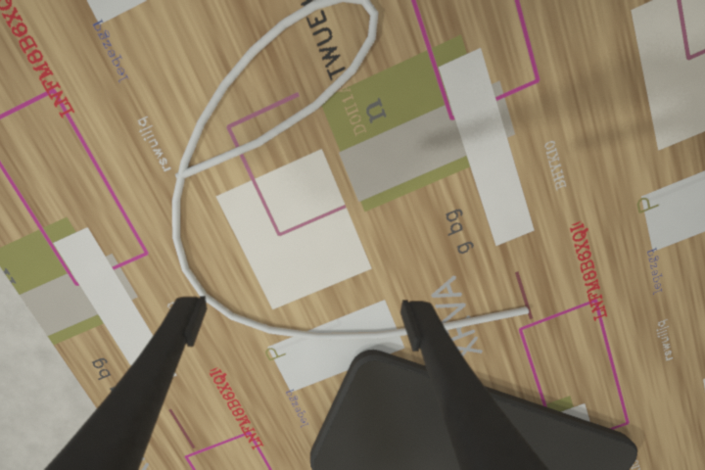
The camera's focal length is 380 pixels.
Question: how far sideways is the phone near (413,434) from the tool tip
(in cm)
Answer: Maybe 6 cm to the right.

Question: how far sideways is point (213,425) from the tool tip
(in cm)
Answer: Maybe 5 cm to the left.

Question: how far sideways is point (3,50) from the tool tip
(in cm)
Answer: Maybe 12 cm to the left.

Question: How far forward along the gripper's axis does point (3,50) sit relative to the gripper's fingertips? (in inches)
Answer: 3 in.

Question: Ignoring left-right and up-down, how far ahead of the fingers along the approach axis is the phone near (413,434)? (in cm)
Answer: Roughly 4 cm ahead of the tips.

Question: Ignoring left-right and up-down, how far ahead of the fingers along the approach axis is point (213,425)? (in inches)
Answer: 2 in.

